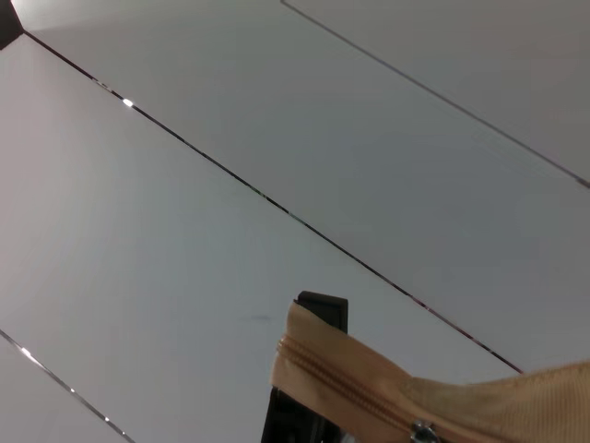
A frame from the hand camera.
proximity winner the point at (355, 229) vs the point at (574, 320): The point at (574, 320).
the point at (67, 130) observed depth: 937 mm.
Euclidean distance the point at (355, 229) to the point at (5, 207): 544 mm.
